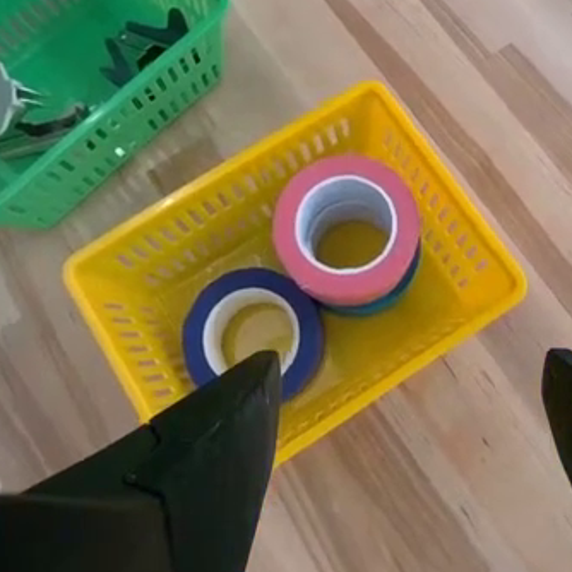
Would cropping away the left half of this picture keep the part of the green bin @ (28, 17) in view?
no
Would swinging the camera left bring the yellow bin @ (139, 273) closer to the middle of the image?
yes
